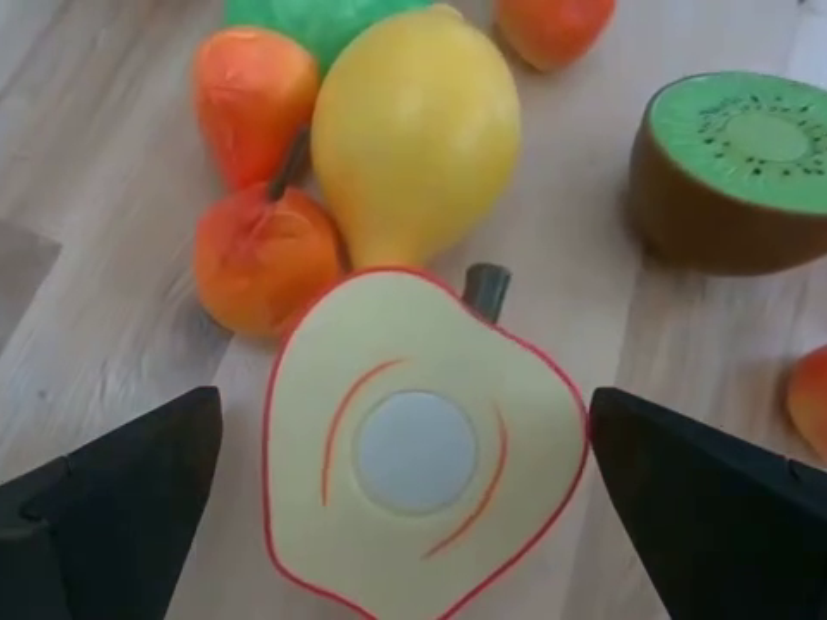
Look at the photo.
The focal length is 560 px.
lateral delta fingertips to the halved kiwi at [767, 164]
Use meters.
0.072 m to the right
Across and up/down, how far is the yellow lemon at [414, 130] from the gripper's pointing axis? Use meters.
0.001 m to the left, 0.052 m up
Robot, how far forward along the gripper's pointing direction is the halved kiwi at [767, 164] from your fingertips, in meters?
0.020 m
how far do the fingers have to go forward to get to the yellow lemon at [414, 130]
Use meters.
0.008 m
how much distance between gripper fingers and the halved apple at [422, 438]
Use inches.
0.8 in
